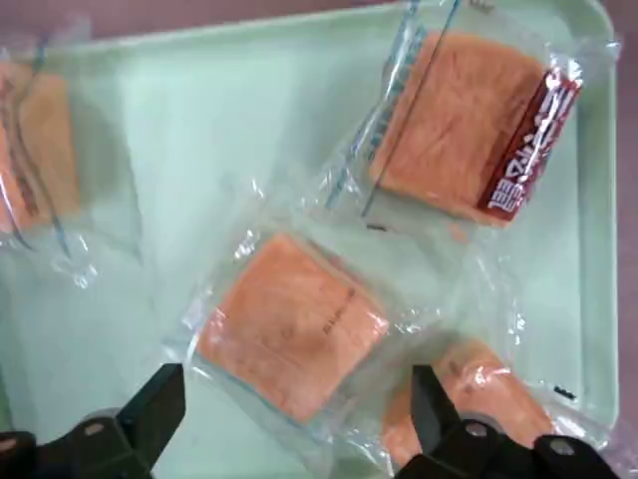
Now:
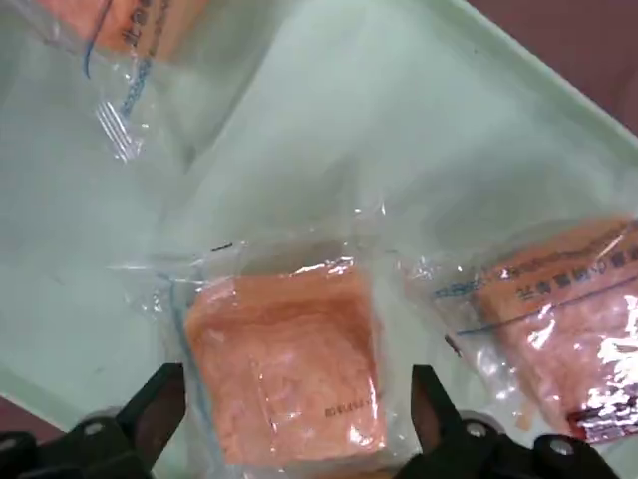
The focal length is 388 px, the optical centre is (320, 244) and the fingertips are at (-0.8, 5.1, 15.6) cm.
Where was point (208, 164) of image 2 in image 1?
[152, 247]
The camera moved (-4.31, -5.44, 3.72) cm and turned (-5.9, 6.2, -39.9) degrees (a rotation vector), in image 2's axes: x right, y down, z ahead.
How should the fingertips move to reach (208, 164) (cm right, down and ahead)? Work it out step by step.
In image 1: (152, 247)
Lens distortion: small
Corrected for the turn = (152, 247) rotated by (5.9, -6.2, 39.9) degrees = (154, 78)
Shift in y = 78 − 164 = -86 px
Pixels from centre = 78 − 244 = -166 px
Depth = (focal length × move down − pixels from centre × move ahead) ÷ shift = (388 × (-5.44) − (-166) × 3.72) ÷ (-86) = (-2110.72 − (-617.52)) ÷ (-86) = -1493.2 ÷ (-86) = 17.4 cm
Right of the camera = (x − centre x) × depth ÷ focal length = (208 − 320) × 17.4 ÷ 388 = -5.0 cm
Down from the camera = (y − centre y) × depth ÷ focal length = (164 − 244) × 17.4 ÷ 388 = -3.6 cm
Offset = (right, down, depth) − fingertips = (-5.0, -3.6, 17.4) − (-0.8, 5.1, 15.6) = (-4.2, -8.7, 1.8) cm
Would closing now pinch that exact spot? no
